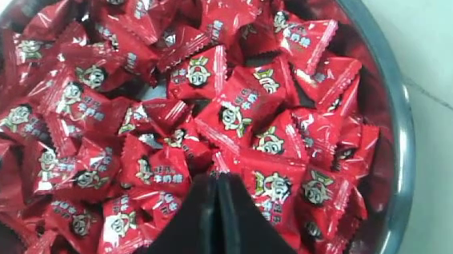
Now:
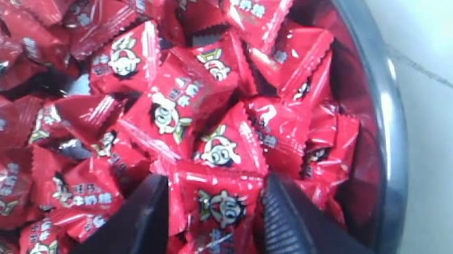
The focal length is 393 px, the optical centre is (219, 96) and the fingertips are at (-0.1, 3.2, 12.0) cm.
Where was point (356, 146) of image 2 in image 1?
[375, 149]
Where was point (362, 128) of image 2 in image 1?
[381, 135]
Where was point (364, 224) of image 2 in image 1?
[379, 212]
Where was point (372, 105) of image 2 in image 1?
[389, 118]
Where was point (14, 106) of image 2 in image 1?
[111, 104]
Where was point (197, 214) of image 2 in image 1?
[253, 190]
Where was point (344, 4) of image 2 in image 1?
[371, 41]
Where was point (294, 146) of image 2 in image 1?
[327, 146]
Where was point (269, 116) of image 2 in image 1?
[308, 122]
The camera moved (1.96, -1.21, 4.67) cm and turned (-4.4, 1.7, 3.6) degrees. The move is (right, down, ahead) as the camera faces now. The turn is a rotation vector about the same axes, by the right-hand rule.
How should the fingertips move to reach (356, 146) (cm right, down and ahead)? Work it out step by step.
Match in image 1: (375, 149)
Lens distortion: small
Corrected for the turn = (375, 149) rotated by (4.4, -1.7, -3.6) degrees = (363, 109)
Parallax in y = 109 - 146 = -37 px
Pixels from centre = 109 - 96 = 13 px
Depth = (focal length × move down - pixels from centre × move ahead) / parallax = (393 × (-1.21) - 13 × 4.67) / (-37) = (-475.53 - 60.71) / (-37) = -536.24 / (-37) = 14.5 cm
Right of the camera = (x - centre x) × depth / focal length = (356 - 219) × 14.5 / 393 = 5.1 cm
Down from the camera = (y - centre y) × depth / focal length = (146 - 96) × 14.5 / 393 = 1.8 cm
From the fingertips = (right, down, depth) - fingertips = (5.1, 1.8, 14.5) - (-0.1, 3.2, 12.0) = (5.2, -1.4, 2.5) cm
Between the fingers? no
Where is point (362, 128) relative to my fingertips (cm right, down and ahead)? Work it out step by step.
Match in image 1: (381, 135)
Lens distortion: small
Corrected for the turn = (381, 135) rotated by (4.4, -1.7, -3.6) degrees = (368, 95)
Parallax in y = 95 - 128 = -33 px
Pixels from centre = 95 - 96 = -1 px
Depth = (focal length × move down - pixels from centre × move ahead) / parallax = (393 × (-1.21) - (-1) × 4.67) / (-33) = (-475.53 - (-4.67)) / (-33) = -470.86 / (-33) = 14.3 cm
Right of the camera = (x - centre x) × depth / focal length = (362 - 219) × 14.3 / 393 = 5.2 cm
Down from the camera = (y - centre y) × depth / focal length = (128 - 96) × 14.3 / 393 = 1.2 cm
From the fingertips = (right, down, depth) - fingertips = (5.2, 1.2, 14.3) - (-0.1, 3.2, 12.0) = (5.3, -2.0, 2.3) cm
Between the fingers? no
